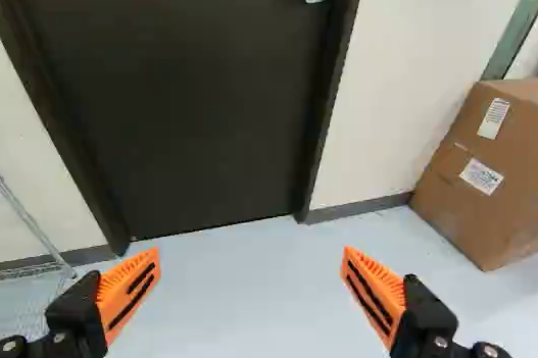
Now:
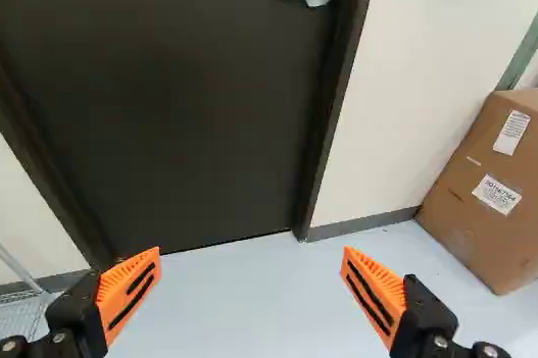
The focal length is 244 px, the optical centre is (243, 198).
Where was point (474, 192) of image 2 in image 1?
[461, 175]
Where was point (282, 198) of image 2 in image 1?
[283, 181]
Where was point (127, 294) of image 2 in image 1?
on the gripper
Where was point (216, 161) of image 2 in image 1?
[224, 145]
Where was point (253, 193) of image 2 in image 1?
[257, 176]
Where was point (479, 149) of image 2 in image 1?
[465, 135]
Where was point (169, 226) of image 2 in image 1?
[180, 207]
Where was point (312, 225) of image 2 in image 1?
[311, 208]
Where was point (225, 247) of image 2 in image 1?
[230, 229]
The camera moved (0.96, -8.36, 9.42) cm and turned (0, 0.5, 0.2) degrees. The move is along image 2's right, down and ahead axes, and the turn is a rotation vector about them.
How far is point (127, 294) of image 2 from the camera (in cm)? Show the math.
Match in image 1: it moves with the camera, so can't triangulate
Depth ≈ 14.4 cm
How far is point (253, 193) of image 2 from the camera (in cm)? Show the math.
Match in image 1: (257, 176)
Lens distortion: small
Corrected for the turn = (257, 176) rotated by (0, -0.5, -0.2) degrees = (255, 176)
Disparity in y = 176 - 193 = -17 px
Pixels from centre = 176 - 198 = -22 px
Depth = (focal length × move down - pixels from centre × move ahead) / disparity = (244 × (-8.36) - (-22) × 9.42) / (-17) = (-2039.84 - (-207.24)) / (-17) = -1832.6 / (-17) = 107.8 cm
